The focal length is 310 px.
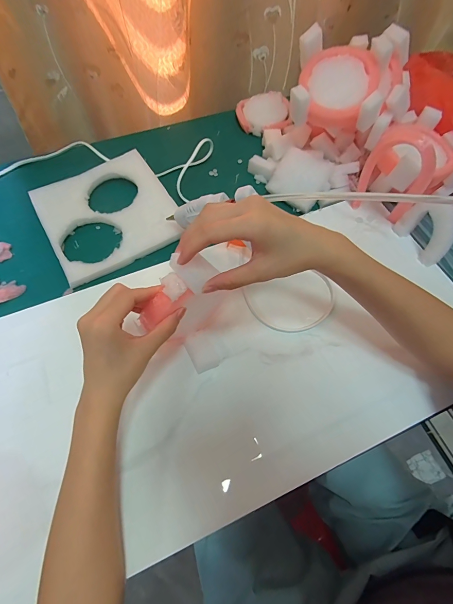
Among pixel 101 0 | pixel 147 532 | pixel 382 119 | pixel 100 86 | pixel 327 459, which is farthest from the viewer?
pixel 100 86

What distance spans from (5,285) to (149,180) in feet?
0.797

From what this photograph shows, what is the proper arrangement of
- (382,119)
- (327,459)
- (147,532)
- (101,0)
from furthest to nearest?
(101,0) > (382,119) > (327,459) > (147,532)

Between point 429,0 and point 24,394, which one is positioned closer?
point 24,394

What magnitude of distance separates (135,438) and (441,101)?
605 mm

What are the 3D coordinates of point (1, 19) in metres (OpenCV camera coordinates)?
(-0.326, -0.410, 0.447)

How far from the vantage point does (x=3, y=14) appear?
44.6 centimetres

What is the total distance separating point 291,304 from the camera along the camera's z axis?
39.0 centimetres

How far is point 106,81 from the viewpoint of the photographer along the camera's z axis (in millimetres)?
562

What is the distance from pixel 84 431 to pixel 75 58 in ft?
2.000

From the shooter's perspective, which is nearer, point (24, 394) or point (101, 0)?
point (24, 394)

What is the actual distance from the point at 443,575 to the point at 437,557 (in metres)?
0.017

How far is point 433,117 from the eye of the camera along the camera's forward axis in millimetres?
428

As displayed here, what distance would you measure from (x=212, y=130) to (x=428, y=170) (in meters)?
0.364

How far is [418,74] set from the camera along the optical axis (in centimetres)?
49.0

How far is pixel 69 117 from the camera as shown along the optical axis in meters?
0.586

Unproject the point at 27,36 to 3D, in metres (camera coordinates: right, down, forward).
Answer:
(-0.311, -0.415, 0.482)

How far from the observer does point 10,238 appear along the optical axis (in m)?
0.433

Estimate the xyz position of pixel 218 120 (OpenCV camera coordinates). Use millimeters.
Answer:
(-15, -335, 568)

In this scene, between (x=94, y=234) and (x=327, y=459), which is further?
(x=94, y=234)

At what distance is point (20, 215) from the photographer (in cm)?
44.8

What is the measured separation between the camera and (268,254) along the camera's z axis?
0.243m

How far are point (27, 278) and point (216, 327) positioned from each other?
10.31 inches
